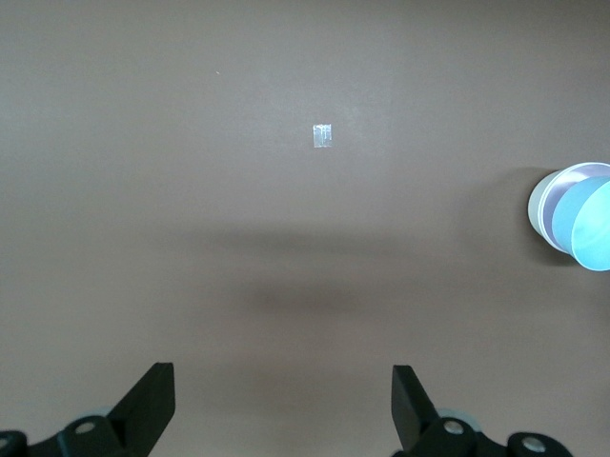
Operator: the surface at (215, 213) further than 1 m from cam
Robot: nope
Operator: how far away is the surface at (319, 121) from the camera in this shot
Robot: 0.498 m
Operator: What's the distance from my viewpoint to the surface at (560, 80)?
Robot: 0.481 m
Operator: How far apart are the surface at (54, 19) and the surface at (560, 80) in real space, point to point?
Robot: 0.668 m
Operator: Compute the depth of the surface at (376, 90) in camera coordinates.
Robot: 0.488 m
Operator: What's the range from the camera to the surface at (410, 292)?
Robot: 0.540 m
